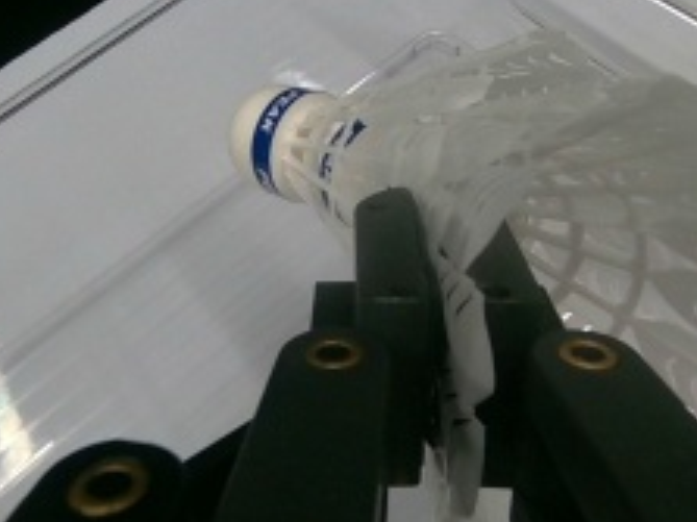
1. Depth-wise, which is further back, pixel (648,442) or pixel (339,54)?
pixel (339,54)
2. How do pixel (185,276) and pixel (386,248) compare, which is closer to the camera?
pixel (386,248)
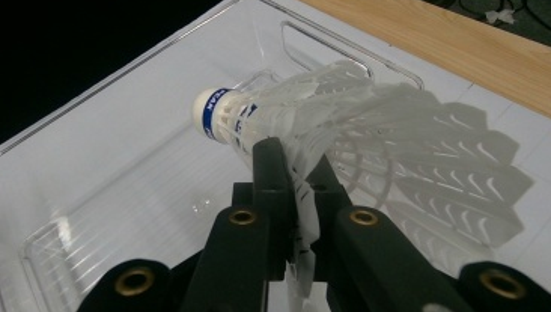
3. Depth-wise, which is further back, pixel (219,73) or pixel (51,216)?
pixel (219,73)
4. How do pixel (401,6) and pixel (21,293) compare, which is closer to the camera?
pixel (21,293)
